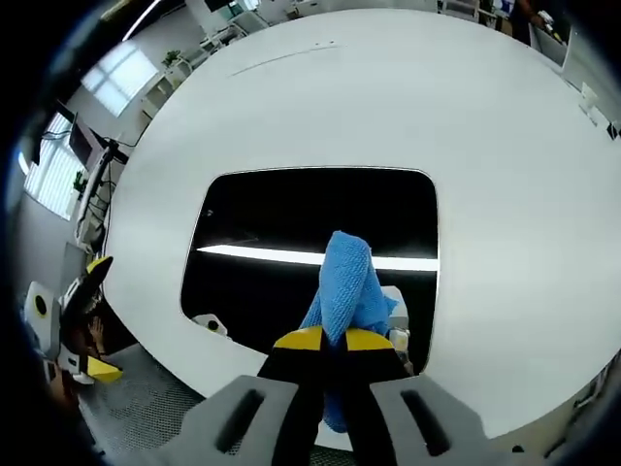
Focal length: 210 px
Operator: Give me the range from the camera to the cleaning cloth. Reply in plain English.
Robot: 4.0 inches, roughly.
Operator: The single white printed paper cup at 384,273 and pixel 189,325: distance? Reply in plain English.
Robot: I don't see the single white printed paper cup anywhere in the frame.
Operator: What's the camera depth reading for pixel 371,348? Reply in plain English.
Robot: Somewhere near 3.1 inches.
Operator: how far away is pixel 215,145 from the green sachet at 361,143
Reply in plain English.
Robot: This photo doesn't show any green sachet.
